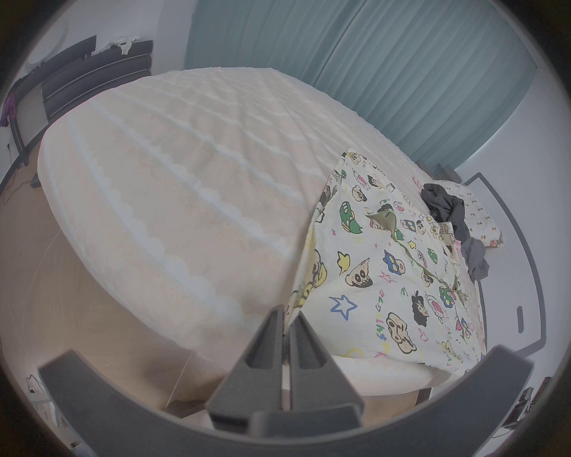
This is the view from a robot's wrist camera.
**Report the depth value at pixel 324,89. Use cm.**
108.1 cm.

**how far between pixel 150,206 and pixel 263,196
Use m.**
My estimate is 0.129 m.

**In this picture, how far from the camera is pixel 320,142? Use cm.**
33.8 cm, roughly.

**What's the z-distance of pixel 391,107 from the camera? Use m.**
Close to 0.980 m.

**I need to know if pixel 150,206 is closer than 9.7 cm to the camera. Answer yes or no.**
no

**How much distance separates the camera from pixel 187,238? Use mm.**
It's roughly 129 mm from the lens.

